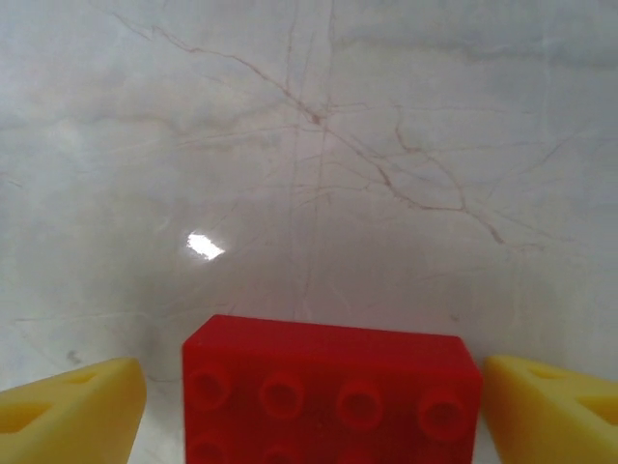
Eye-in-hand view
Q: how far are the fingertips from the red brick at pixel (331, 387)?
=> roughly 0.015 metres
